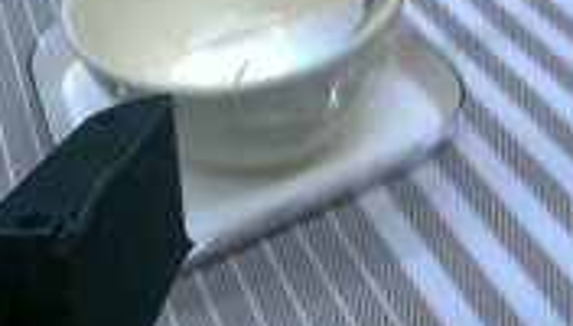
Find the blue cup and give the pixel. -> no blue cup visible
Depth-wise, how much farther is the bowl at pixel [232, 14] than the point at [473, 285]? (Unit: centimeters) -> 7.6
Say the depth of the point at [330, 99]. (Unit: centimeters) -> 23.4
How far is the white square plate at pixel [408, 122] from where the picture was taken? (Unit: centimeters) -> 28.1
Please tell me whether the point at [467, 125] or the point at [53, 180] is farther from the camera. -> point at [467, 125]
